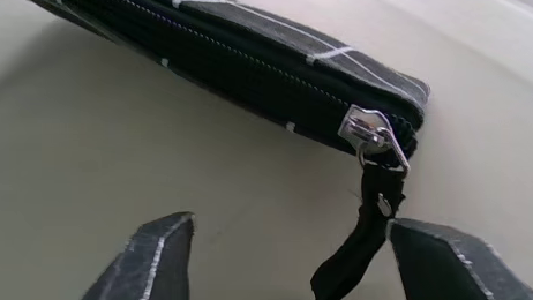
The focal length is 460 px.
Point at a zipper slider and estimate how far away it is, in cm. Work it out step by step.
Location: (367, 129)
Edges: (347, 293), (380, 113)
Size in the image = √((380 - 347)² + (293 - 113)²) = 183 px
Real size ≈ 4.5 cm
Depth = focal length · real size / size in the image = 460 · 4.5 / 183 = 11.3 cm
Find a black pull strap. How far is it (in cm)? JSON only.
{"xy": [338, 276], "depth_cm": 11.3}
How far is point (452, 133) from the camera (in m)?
0.18
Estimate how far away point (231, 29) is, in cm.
12.8
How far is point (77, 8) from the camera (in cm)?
15.0
